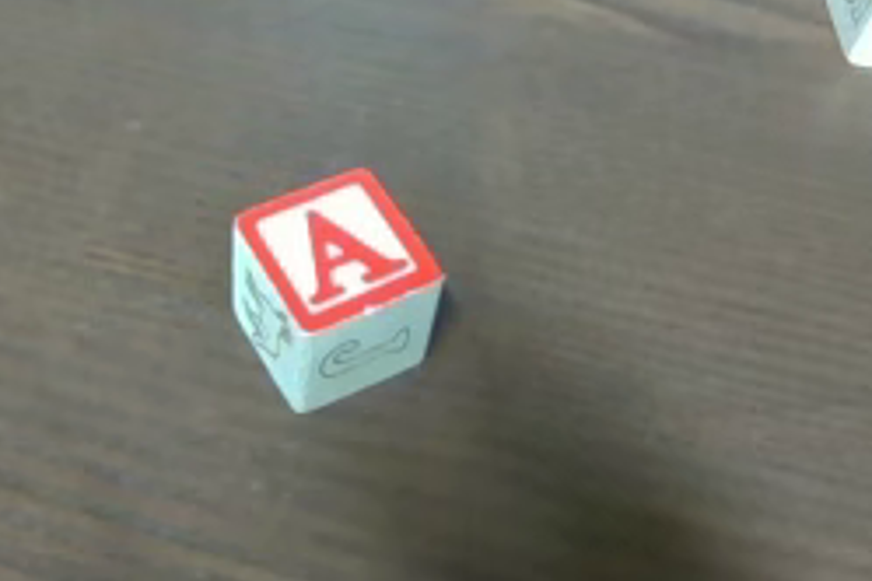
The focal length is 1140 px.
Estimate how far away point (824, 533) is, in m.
0.217
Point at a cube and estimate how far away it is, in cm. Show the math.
Position in the image: (334, 271)
Edge pixels: (295, 192), (376, 382)
Size in the image = √((376 - 295)² + (382 - 192)²) = 207 px
True size ≈ 4.0 cm
Depth = focal length · true size / size in the image = 1140 · 4.0 / 207 = 22.0 cm
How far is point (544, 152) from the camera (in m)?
0.267
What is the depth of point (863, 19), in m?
0.284
